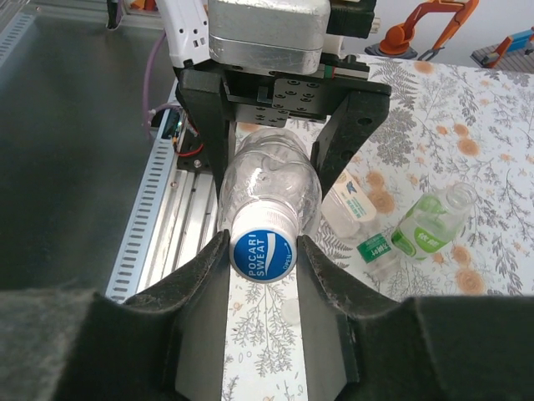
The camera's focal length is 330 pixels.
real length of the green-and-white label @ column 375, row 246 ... 1.5 in
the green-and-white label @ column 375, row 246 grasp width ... 1.1 in
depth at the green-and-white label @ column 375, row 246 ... 17.7 in
